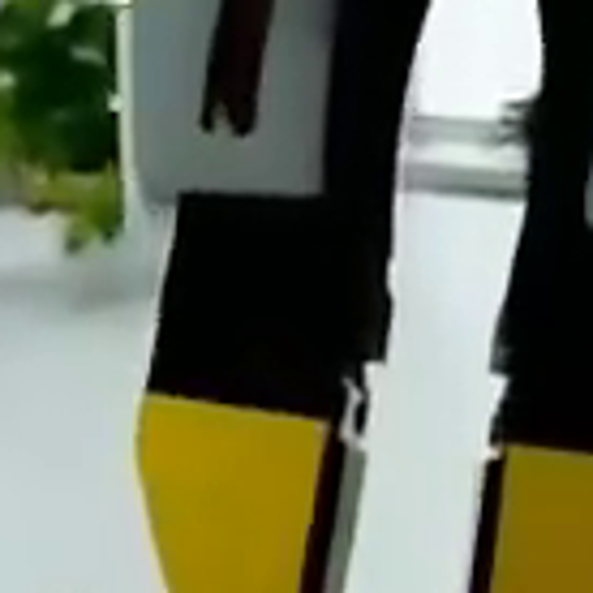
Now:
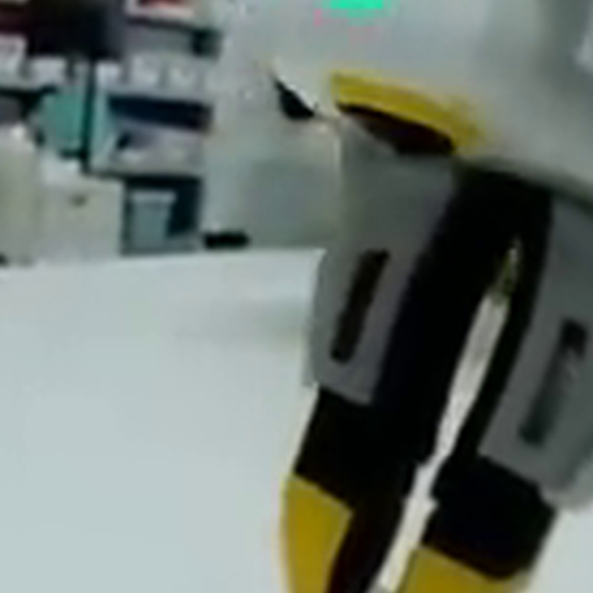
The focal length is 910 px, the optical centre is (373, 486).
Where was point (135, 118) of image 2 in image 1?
out of view
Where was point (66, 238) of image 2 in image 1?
out of view
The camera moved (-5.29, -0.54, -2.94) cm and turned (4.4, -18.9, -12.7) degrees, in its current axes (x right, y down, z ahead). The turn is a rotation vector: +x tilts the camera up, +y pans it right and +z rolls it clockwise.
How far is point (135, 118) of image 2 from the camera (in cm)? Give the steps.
In image 1: out of view, so can't triangulate
Depth ≈ 435.9 cm
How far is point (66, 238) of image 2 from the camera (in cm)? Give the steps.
In image 1: out of view, so can't triangulate
Depth ≈ 305.1 cm
